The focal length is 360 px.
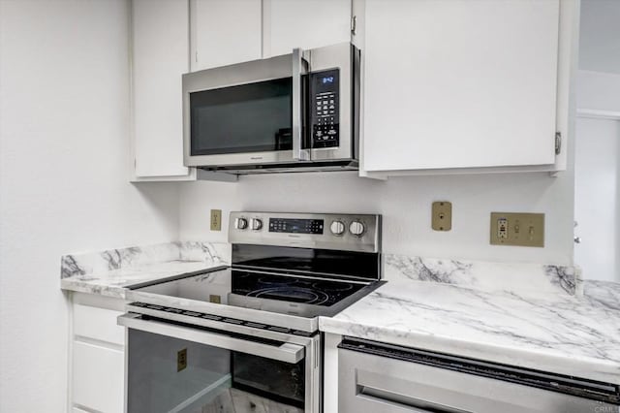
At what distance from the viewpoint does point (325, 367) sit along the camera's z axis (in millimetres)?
1015

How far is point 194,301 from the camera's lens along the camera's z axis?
3.86 feet

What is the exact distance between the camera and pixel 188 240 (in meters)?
2.01

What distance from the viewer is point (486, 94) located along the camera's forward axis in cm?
107

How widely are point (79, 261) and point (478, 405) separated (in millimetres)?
1529

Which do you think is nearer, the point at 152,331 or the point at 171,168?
the point at 152,331

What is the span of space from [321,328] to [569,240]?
914 millimetres

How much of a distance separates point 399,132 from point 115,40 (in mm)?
1379

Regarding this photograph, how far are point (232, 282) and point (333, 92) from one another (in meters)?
0.84

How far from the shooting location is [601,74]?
335 cm

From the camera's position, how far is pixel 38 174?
1387 mm

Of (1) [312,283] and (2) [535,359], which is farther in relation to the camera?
(1) [312,283]

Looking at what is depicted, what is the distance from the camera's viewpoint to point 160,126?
1.65m

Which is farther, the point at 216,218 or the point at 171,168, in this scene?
the point at 216,218

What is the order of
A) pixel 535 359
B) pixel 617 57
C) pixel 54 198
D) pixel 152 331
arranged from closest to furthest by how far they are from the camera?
pixel 535 359, pixel 152 331, pixel 54 198, pixel 617 57

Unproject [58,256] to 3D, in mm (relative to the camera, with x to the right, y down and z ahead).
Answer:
(-1004, 199, 1456)

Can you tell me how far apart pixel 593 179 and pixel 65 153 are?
160 inches

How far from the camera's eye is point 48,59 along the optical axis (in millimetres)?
1421

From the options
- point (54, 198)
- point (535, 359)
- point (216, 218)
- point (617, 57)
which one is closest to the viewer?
point (535, 359)

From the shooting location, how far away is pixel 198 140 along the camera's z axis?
4.89 feet

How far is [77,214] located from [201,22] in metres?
0.96

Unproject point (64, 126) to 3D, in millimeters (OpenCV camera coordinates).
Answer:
(-993, -323, 1474)

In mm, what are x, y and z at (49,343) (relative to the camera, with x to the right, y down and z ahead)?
(-1024, 540, 1435)
